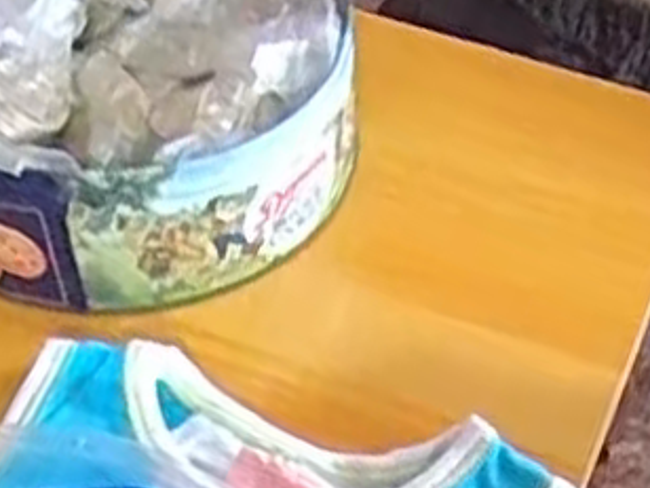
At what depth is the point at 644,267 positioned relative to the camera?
52.8cm

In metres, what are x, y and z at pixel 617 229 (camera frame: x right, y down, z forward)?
(0.122, -0.006, 0.545)

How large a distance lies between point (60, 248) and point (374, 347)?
12.2cm

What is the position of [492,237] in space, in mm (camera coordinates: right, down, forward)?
(70, -3, 548)

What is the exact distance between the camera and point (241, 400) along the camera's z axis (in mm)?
499

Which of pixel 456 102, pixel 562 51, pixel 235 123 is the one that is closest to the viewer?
pixel 235 123

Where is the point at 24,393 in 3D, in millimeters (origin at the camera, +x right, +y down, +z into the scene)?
(-107, 54, 495)

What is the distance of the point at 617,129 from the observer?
0.586 m

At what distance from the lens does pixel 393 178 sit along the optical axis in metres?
0.569

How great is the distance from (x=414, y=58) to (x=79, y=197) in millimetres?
196

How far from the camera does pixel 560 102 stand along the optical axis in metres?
0.596

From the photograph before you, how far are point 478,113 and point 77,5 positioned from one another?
0.580 ft

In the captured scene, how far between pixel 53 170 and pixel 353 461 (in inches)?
5.73

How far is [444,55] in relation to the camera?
0.615m

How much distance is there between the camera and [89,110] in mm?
512

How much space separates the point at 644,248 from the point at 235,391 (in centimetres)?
17.6

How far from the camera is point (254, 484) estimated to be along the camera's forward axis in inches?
18.15

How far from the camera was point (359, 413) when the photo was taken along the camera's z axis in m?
0.490

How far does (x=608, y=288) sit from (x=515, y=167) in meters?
0.077

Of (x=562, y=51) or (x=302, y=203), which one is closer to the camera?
(x=302, y=203)

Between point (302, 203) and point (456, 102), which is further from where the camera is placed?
point (456, 102)

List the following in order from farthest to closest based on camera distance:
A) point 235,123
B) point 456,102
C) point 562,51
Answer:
point 562,51
point 456,102
point 235,123
